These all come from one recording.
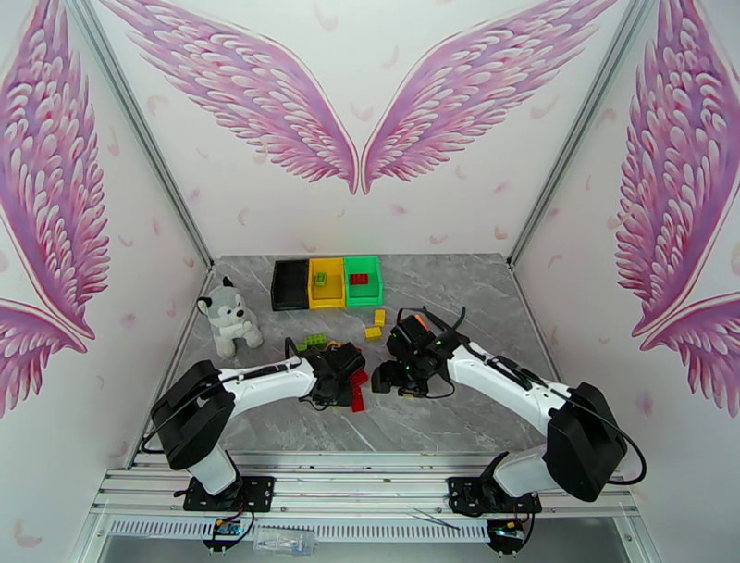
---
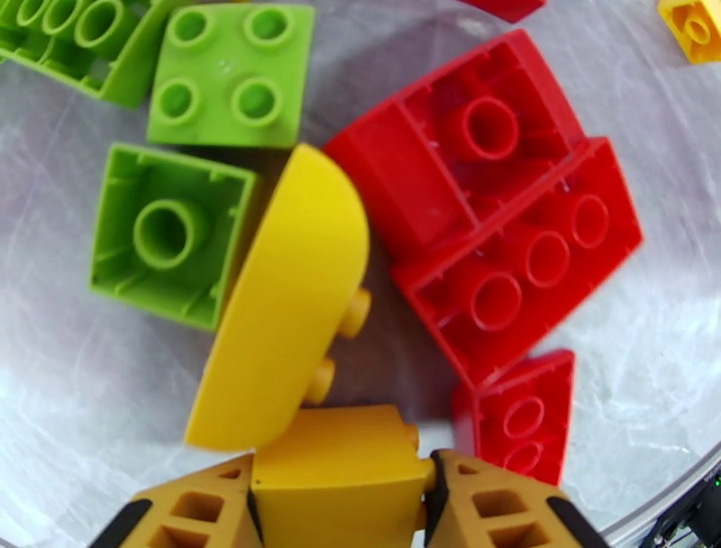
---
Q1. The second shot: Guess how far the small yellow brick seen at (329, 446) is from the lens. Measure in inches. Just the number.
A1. 3.3

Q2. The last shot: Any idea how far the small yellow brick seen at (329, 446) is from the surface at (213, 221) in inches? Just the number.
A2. 2.3

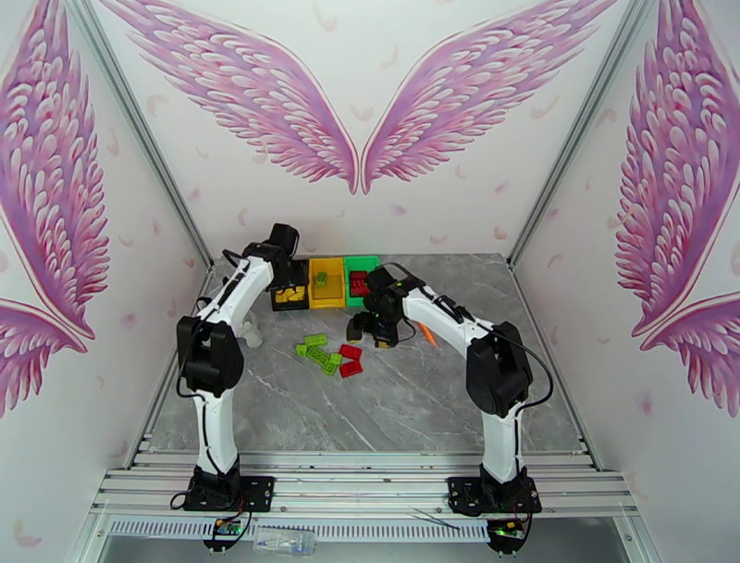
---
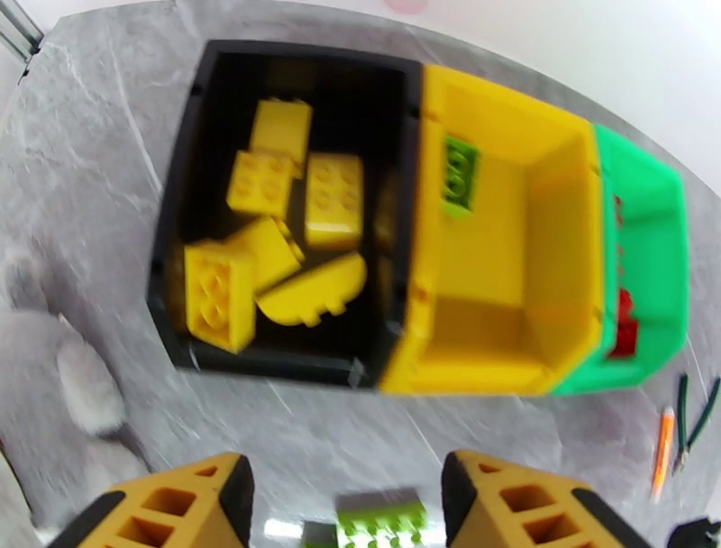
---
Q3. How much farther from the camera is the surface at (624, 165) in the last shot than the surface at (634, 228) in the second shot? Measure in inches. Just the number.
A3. 5.3

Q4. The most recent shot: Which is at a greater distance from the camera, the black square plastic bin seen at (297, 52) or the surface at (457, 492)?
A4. black square plastic bin seen at (297, 52)

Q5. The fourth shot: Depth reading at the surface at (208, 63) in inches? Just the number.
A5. 6.4

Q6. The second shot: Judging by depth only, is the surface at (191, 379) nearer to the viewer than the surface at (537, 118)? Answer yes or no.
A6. No

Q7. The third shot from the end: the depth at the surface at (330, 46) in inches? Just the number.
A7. 3.1

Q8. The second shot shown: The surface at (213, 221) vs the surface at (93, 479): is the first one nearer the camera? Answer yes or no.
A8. Yes

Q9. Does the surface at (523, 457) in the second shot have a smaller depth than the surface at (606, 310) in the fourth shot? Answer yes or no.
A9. Yes

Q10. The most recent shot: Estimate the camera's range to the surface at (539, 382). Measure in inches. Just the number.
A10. 8.5

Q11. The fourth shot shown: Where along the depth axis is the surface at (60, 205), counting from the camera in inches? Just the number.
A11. 8.7

